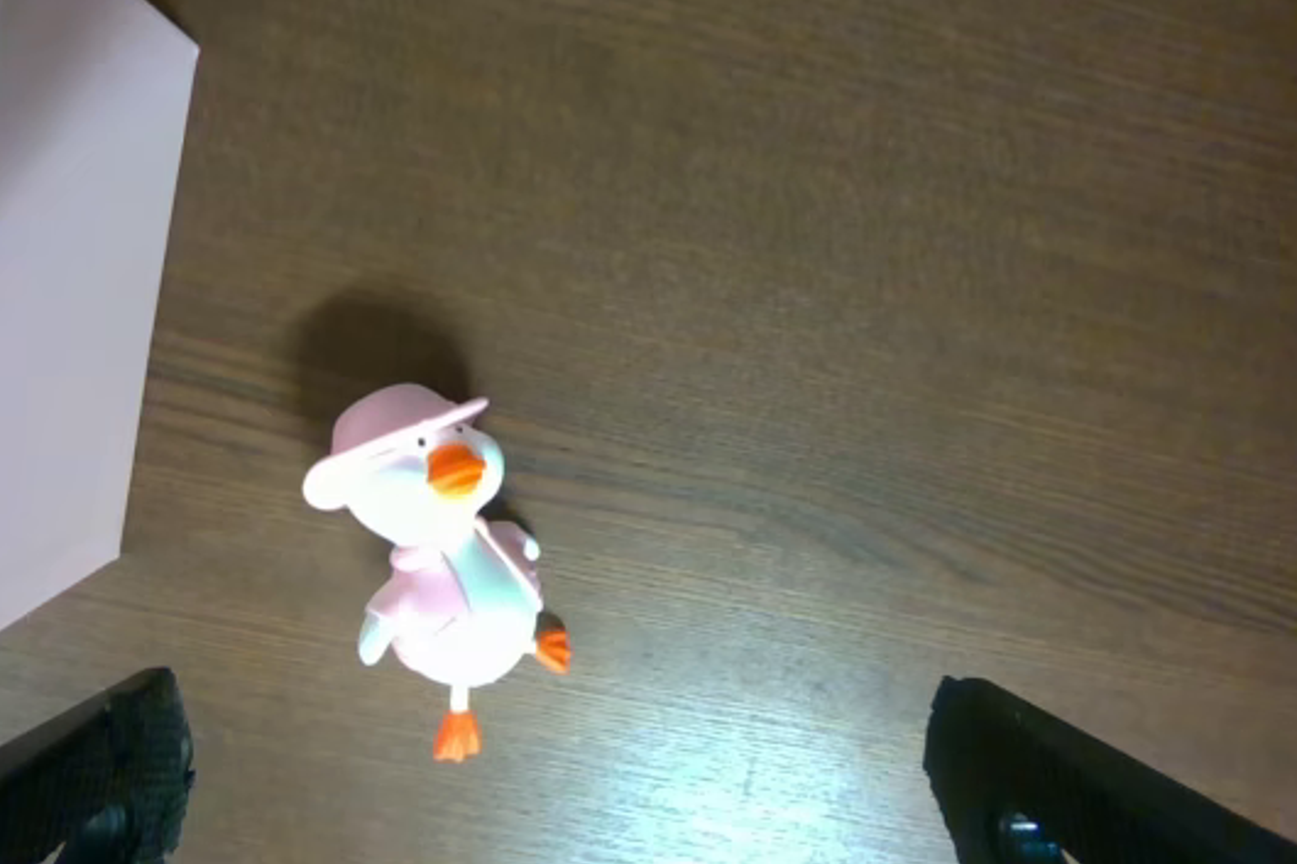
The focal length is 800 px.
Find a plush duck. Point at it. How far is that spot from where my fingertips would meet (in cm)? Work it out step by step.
Where the fingertips would meet: at (566, 715), depth ≈ 9.5 cm
Plush duck: at (409, 471), depth ≈ 24.6 cm
Ahead = object depth - fingertip depth = 24.6 - 9.5 = 15.1 cm
Right of the fingertips ≈ -4.9 cm
Down from the fingertips ≈ -2.0 cm
Straight-line distance = sqrt(ahead^2 + right^2 + down^2) = sqrt(15.1^2 + (-4.9)^2 + (-2.0)^2) = 16.0 cm
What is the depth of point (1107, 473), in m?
0.320
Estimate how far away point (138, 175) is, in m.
0.249
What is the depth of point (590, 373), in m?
0.299
